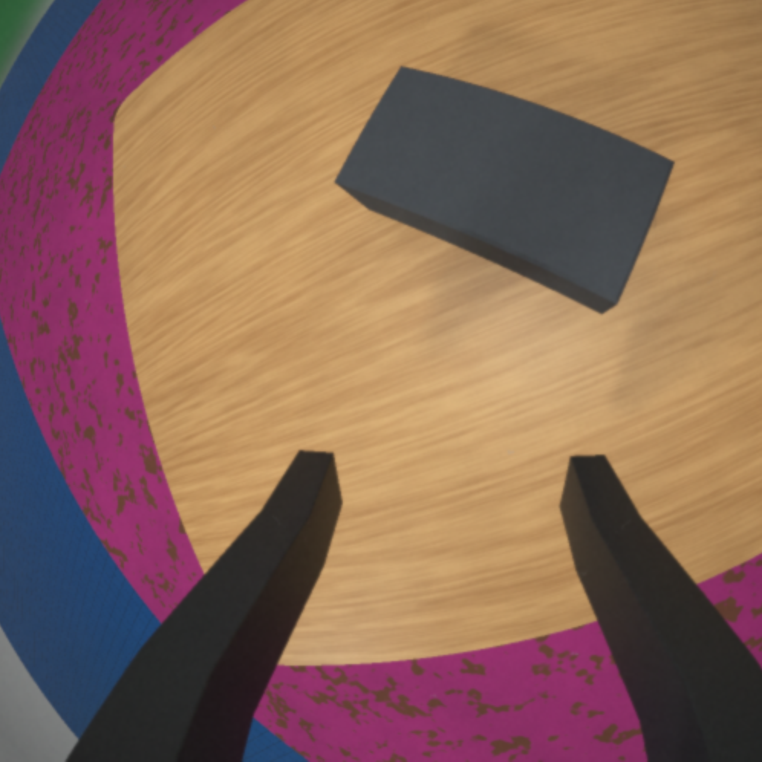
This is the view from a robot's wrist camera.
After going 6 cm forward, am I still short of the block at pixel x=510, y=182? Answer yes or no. No.
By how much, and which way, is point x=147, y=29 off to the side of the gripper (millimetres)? Left: 201 mm.
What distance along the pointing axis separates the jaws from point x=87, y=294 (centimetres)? 8.9 cm.
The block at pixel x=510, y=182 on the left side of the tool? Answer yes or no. No.
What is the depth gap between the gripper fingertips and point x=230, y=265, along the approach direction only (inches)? 2.7 in.
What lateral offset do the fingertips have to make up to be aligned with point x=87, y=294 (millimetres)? Left: 197 mm.
